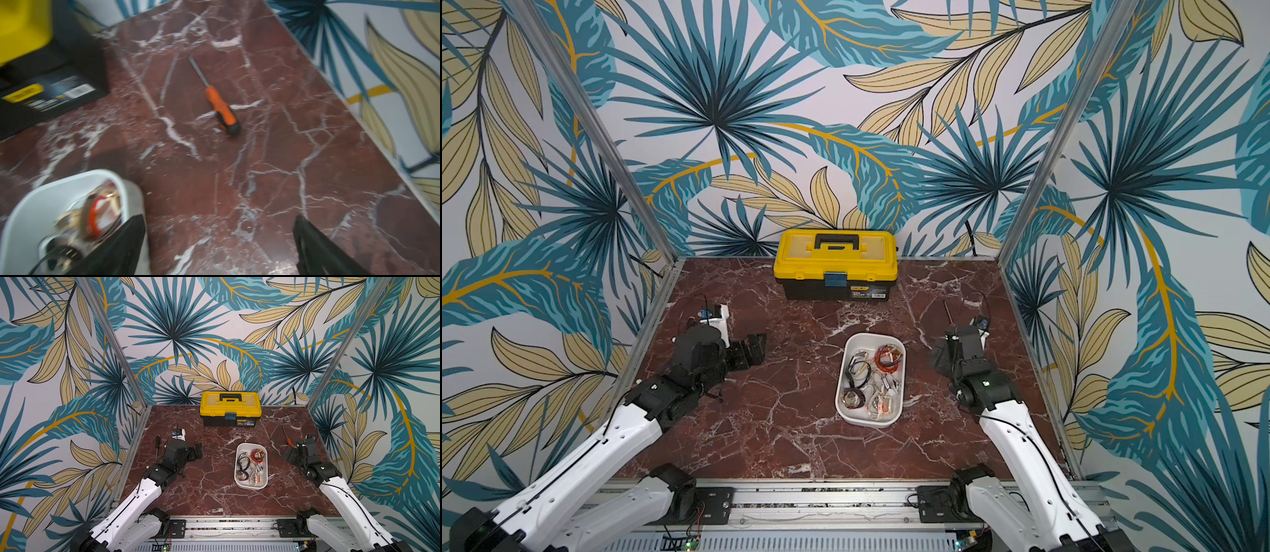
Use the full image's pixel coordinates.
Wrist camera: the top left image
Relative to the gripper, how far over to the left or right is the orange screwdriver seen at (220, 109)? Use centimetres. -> right: 0.6 cm
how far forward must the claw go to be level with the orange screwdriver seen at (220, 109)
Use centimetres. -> 19.2 cm
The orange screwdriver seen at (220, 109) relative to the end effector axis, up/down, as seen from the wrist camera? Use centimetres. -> up: 0.6 cm
